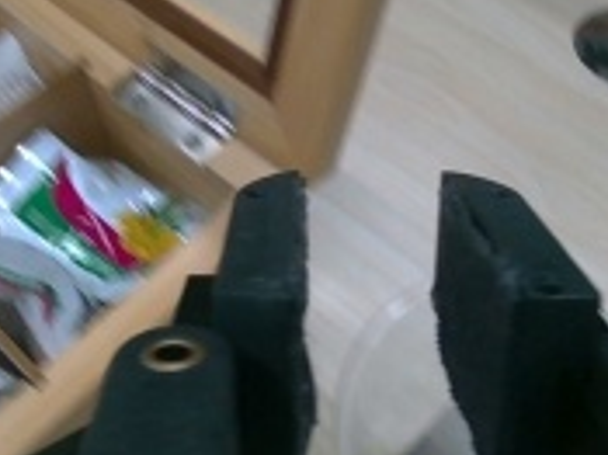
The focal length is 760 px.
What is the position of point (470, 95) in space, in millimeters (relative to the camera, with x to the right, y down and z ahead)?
(70, -56, 316)

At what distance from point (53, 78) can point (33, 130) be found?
0.054 ft

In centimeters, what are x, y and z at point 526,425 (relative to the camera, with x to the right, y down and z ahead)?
(2.3, 2.0, 7.9)

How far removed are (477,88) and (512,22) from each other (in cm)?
4.5

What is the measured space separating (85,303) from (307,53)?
0.269 ft

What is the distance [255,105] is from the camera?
202 millimetres

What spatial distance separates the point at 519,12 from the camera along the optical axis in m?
0.34

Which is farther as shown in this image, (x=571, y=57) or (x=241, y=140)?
(x=571, y=57)

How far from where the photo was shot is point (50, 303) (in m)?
0.19

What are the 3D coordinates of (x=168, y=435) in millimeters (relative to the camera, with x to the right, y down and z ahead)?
(-11, 16, 60)

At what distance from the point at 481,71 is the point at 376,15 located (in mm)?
162

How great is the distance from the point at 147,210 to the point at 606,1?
0.25m

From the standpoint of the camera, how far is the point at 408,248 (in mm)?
278

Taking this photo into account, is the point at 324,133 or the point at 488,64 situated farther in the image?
the point at 488,64

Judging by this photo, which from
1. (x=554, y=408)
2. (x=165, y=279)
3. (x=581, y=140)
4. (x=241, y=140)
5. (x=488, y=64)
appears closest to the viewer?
(x=554, y=408)

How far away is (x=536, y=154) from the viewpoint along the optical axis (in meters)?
0.30

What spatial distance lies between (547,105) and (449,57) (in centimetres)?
4.7

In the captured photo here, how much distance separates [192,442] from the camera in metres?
0.06

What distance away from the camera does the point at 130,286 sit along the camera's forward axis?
19.0 cm

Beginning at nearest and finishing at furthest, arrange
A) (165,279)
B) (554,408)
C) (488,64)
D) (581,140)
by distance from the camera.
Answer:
(554,408) < (165,279) < (581,140) < (488,64)

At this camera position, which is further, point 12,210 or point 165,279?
point 12,210

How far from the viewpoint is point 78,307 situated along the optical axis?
18.5cm

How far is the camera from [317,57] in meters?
0.18
